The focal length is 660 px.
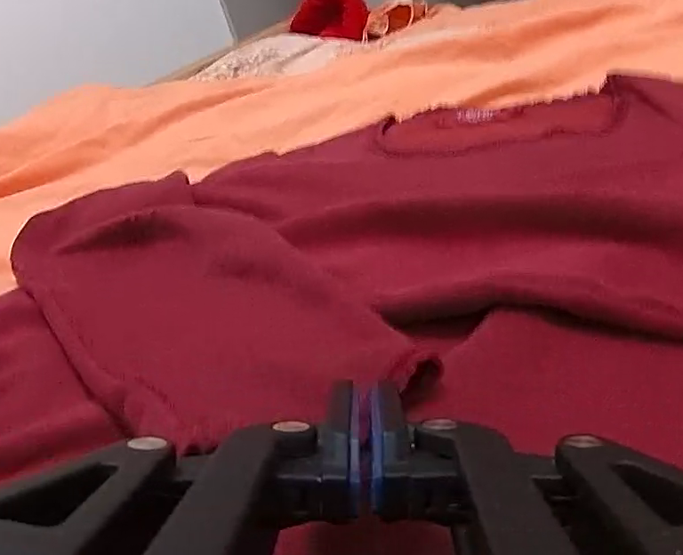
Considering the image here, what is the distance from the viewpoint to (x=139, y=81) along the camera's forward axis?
1.924 meters

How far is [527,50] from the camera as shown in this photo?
56.3 centimetres

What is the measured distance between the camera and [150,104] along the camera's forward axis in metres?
0.858

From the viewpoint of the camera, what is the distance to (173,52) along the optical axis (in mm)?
1991

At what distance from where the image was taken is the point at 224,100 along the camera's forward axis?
2.439ft
